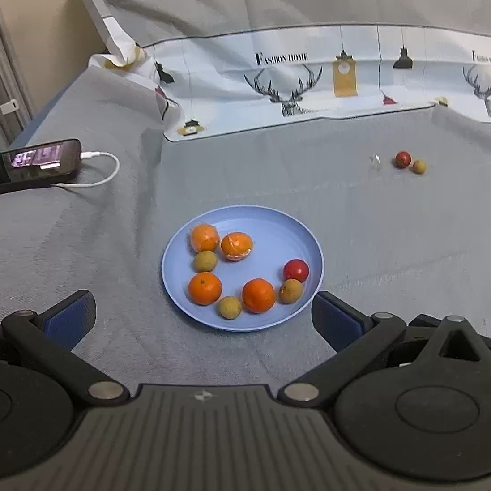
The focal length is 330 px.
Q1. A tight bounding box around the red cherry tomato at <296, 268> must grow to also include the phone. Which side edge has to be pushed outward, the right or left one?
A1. left

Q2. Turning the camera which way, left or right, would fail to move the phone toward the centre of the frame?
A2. right

